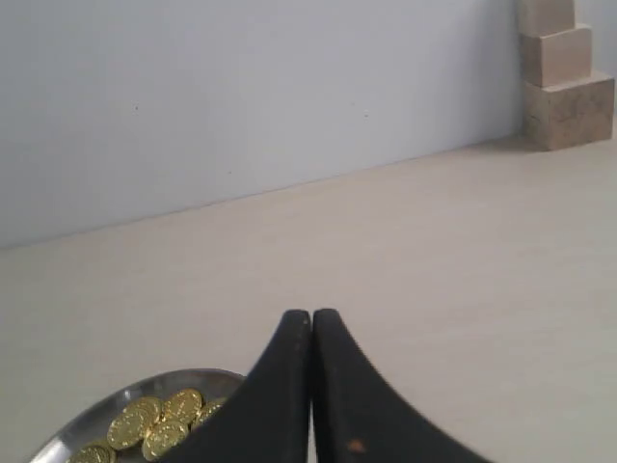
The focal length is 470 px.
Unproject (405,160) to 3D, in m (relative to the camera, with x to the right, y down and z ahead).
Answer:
(0.147, -0.078, 0.712)

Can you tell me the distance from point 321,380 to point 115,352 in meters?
0.43

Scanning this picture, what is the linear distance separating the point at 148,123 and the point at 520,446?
562 millimetres

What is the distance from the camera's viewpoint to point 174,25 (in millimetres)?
587

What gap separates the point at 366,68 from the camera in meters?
0.63

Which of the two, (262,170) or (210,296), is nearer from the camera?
(210,296)

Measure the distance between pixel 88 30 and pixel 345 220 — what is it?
0.39 m

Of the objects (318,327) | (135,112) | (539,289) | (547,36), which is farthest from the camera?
(135,112)

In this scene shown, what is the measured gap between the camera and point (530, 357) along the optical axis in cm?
35.8

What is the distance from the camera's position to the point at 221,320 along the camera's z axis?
0.47 m

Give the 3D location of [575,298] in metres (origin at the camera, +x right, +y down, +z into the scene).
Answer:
(0.224, 0.072, 0.402)

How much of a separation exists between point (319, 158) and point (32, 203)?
1.395 ft

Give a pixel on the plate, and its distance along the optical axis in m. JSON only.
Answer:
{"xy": [117, 399], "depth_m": 0.388}

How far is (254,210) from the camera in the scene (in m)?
0.68

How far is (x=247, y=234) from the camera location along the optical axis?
61.7 centimetres

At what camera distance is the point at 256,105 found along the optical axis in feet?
2.13

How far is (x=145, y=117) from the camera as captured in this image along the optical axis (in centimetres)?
64.6

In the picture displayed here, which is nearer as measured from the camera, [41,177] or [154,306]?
[154,306]
